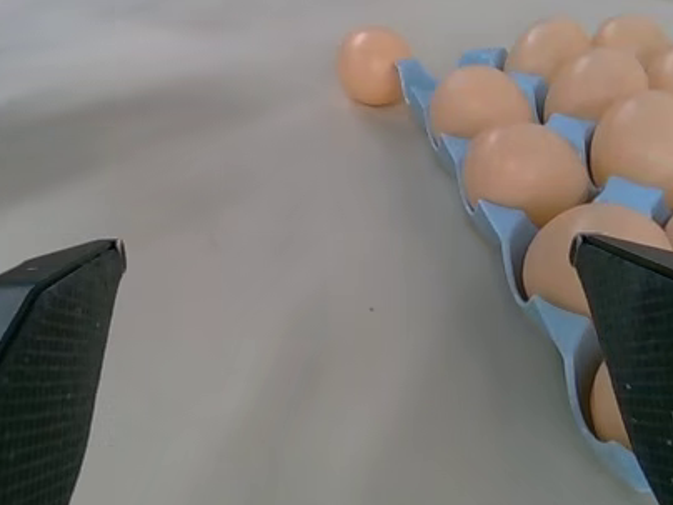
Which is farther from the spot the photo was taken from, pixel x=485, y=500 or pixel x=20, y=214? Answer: Pixel x=20, y=214.
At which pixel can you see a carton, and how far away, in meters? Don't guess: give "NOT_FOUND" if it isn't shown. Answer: x=508, y=235, 0.217 m
